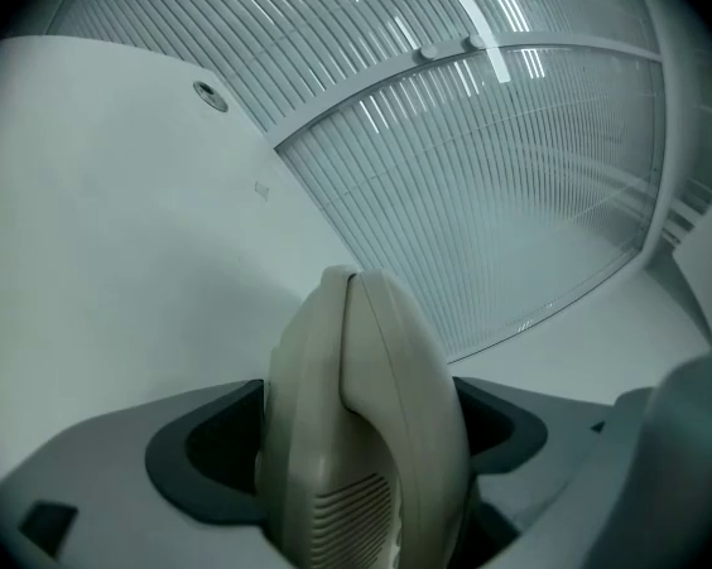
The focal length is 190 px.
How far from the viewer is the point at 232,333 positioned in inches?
5.06

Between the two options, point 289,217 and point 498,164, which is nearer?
point 289,217

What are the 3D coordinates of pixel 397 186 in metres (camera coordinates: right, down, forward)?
(0.091, -0.221, 0.394)

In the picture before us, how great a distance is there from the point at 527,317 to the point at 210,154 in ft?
3.86

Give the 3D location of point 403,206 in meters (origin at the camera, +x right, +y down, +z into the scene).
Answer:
(0.111, -0.186, 0.424)

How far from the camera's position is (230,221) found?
172 mm

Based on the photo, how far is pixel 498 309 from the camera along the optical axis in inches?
26.31

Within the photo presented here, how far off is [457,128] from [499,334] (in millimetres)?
897

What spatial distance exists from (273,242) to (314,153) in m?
0.25

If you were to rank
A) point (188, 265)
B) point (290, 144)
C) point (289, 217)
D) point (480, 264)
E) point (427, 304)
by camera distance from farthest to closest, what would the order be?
point (427, 304), point (480, 264), point (290, 144), point (289, 217), point (188, 265)

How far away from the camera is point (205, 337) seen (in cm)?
10.7

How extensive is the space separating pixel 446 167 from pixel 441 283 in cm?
34.1

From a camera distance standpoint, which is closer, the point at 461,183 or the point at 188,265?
the point at 188,265

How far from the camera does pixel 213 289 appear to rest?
0.13 meters

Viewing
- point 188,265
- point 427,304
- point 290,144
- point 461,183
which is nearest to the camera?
point 188,265

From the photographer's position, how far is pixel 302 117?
279 mm

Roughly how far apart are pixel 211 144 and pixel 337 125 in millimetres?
243

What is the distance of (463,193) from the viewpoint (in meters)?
0.40

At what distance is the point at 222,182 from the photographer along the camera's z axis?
17.8cm

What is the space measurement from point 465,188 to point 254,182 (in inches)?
17.32

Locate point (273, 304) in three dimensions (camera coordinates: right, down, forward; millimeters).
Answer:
(-84, 20, 184)

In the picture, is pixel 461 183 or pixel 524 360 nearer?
pixel 461 183

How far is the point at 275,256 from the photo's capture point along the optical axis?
0.725 ft
